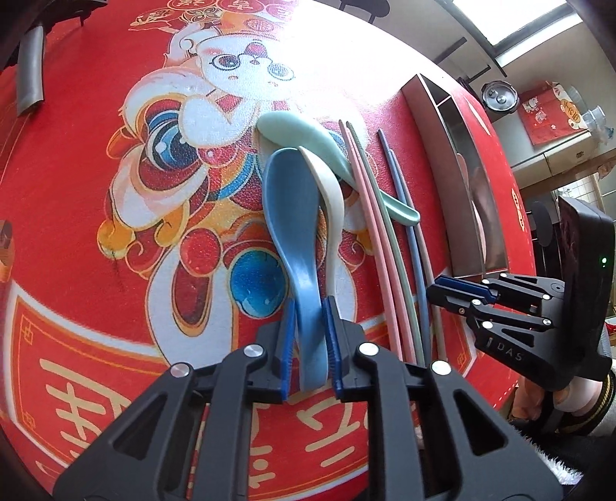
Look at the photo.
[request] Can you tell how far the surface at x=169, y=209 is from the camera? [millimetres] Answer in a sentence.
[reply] The surface at x=169, y=209 sits 121 mm from the camera.
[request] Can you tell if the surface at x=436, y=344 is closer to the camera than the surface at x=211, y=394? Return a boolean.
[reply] false
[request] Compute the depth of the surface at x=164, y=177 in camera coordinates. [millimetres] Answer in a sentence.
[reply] The z-distance from the camera to the surface at x=164, y=177 is 123 mm.
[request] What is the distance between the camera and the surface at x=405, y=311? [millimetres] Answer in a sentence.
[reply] From the lens, the surface at x=405, y=311 is about 166 mm away.
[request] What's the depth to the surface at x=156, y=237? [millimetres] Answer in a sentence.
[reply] The distance between the camera and the surface at x=156, y=237 comes out to 115 mm.
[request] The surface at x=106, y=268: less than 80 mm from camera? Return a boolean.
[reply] false
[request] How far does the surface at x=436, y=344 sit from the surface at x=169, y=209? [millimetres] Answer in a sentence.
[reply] In the real scene, the surface at x=169, y=209 and the surface at x=436, y=344 are separated by 243 mm, point to point.
